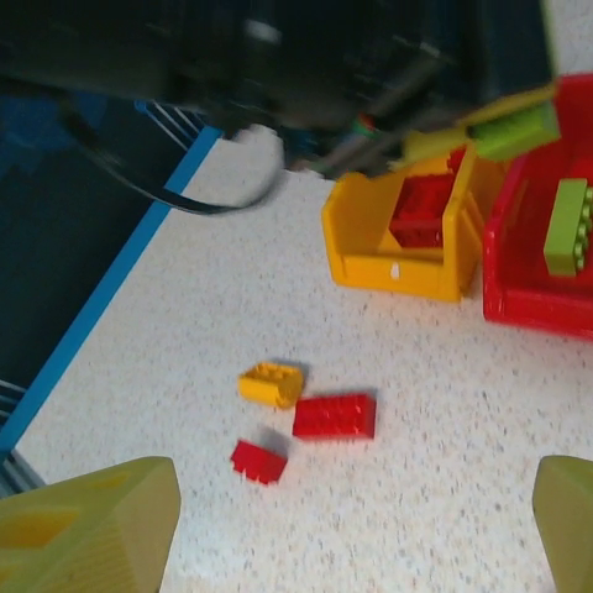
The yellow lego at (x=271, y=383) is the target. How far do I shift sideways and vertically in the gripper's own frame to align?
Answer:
left 6.5cm, down 16.3cm
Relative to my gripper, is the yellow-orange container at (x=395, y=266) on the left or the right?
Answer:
right
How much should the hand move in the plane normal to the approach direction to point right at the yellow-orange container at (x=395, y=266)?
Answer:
right 3.5cm, down 7.2cm
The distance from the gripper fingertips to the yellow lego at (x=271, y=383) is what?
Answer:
31.0cm
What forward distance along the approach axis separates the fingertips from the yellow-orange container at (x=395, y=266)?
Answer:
28.7cm
